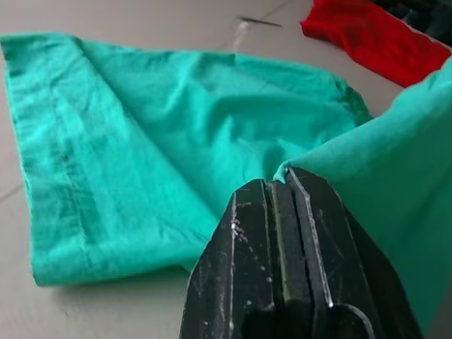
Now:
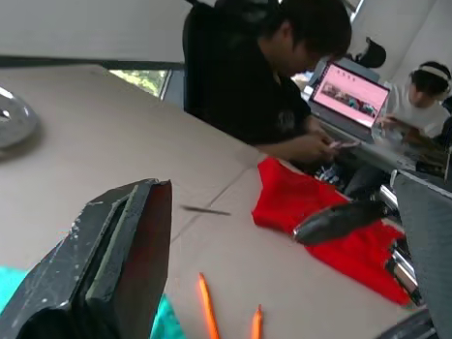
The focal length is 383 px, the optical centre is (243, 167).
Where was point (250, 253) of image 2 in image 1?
[297, 52]
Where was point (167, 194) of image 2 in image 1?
on the gripper
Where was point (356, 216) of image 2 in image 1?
moved
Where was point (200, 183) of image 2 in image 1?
[256, 2]
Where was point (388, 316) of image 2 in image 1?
hidden
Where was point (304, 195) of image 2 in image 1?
[354, 15]
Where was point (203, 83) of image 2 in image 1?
out of view
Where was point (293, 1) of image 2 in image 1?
out of view
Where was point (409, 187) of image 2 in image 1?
on the gripper
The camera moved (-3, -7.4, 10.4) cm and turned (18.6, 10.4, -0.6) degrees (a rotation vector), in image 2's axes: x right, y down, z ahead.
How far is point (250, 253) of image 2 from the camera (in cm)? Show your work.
In image 1: (297, 52)
Lens distortion: small
Corrected for the turn = (297, 52) rotated by (-18.6, -10.4, 0.6) degrees = (226, 181)
Parallax in y = 181 − 253 = -72 px
Pixels from centre = 181 − 167 = 14 px
Depth = (focal length × move down − pixels from centre × move ahead) / parallax = (383 × (-7.4) − 14 × 10.4) / (-72) = (-2834.2 − 145.6) / (-72) = -2979.8 / (-72) = 41.4 cm
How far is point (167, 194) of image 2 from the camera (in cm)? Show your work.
In image 1: it moves with the camera, so can't triangulate
Estimated depth ≈ 9.7 cm
